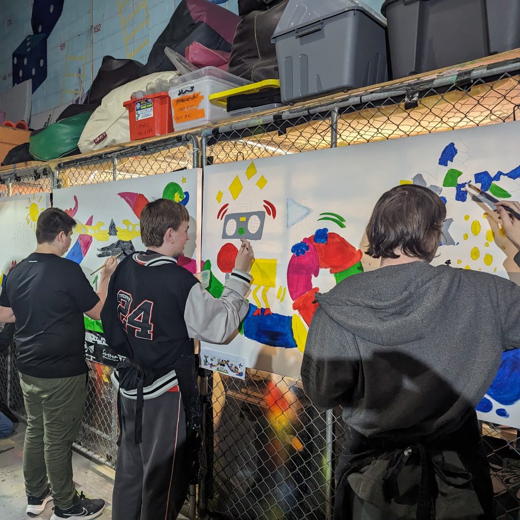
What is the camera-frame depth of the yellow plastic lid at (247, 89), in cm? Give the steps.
Edges: (210, 101), (279, 83)
Real size parallel to the image plane ≈ 35.4 cm
Size in pixels = √((279 − 210)² + (101 − 83)²) = 71 px
Focal length ≈ 440 px
Depth = focal length × real size ÷ size in pixels = 440 × 35.4 ÷ 71 = 219.4 cm
